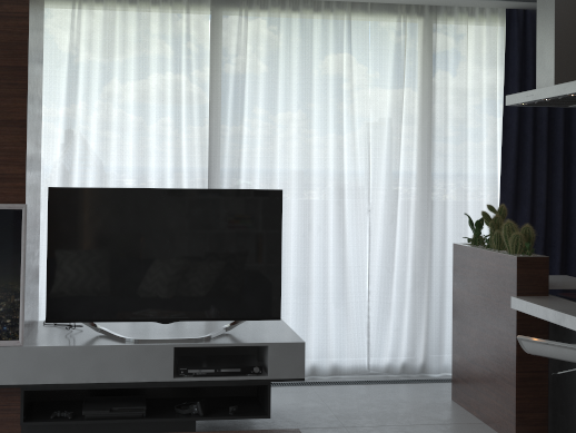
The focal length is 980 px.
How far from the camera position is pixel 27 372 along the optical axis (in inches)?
194

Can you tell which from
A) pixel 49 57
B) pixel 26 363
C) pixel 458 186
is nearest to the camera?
pixel 26 363

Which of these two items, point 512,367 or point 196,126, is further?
point 196,126

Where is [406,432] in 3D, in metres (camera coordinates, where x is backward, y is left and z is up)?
(-5.34, -0.64, -1.15)

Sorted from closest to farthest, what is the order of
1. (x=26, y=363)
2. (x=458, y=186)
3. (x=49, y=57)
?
(x=26, y=363)
(x=49, y=57)
(x=458, y=186)

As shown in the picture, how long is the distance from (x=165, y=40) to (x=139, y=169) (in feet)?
2.87

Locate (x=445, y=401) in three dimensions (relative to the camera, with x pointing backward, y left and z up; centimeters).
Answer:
(-608, -96, -113)

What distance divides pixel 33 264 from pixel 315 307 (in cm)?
208

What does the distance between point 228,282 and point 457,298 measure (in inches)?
60.7

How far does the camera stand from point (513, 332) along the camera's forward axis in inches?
202

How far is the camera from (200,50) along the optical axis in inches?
257

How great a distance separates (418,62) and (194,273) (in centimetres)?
250

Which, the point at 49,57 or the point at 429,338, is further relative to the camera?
the point at 429,338

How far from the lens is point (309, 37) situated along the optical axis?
6.59 meters

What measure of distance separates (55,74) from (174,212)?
1.75 meters

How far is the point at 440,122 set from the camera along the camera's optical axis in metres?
6.80

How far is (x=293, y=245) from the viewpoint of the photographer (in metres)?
6.71

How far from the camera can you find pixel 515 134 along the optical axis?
679 centimetres

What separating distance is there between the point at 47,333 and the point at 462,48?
133 inches

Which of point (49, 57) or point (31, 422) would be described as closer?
point (31, 422)

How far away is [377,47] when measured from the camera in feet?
22.0

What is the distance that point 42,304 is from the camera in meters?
6.47

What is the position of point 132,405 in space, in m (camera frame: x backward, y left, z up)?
(-5.07, 0.79, -0.95)
